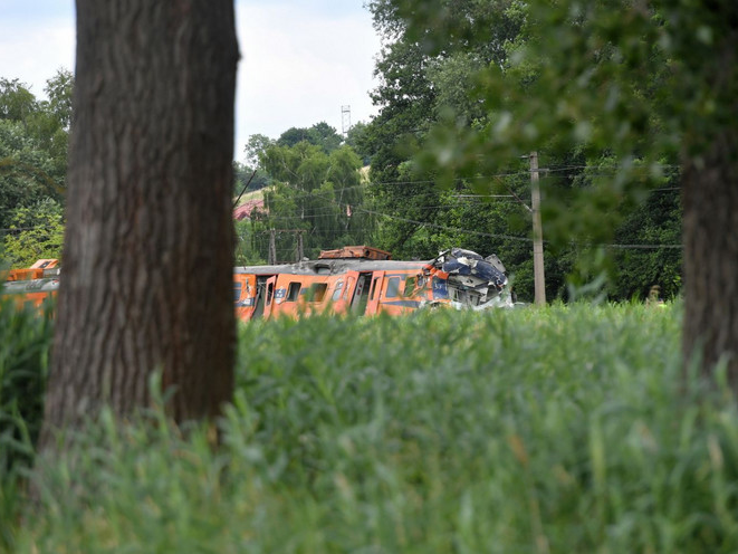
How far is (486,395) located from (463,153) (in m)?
1.20

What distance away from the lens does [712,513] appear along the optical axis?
5565 millimetres

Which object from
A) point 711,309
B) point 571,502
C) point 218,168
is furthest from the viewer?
point 218,168

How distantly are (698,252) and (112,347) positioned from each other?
2.37 m

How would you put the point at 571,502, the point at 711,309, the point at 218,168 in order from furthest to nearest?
the point at 218,168
the point at 711,309
the point at 571,502

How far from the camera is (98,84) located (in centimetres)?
804

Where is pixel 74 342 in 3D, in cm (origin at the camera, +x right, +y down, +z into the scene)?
(-119, 26, 794)

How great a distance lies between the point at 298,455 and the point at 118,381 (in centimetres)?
85

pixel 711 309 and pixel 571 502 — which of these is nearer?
pixel 571 502

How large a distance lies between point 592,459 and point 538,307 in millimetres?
14240

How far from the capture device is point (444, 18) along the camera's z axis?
10.4m

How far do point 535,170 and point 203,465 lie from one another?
64.9 metres

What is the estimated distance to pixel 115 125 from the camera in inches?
313

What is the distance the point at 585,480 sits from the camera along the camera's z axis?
584 cm

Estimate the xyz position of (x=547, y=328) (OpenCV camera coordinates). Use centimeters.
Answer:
(100, 29, 1105)

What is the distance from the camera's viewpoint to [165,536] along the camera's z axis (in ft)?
18.8

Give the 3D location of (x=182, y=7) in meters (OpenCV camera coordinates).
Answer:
(-0.75, -1.09, 7.96)

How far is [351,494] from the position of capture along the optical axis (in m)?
5.40

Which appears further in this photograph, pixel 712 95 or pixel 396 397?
pixel 396 397

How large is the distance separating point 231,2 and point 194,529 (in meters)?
3.24

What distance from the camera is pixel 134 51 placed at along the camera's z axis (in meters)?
7.94

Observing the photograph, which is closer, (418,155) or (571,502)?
(571,502)

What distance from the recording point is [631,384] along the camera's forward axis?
6267 mm
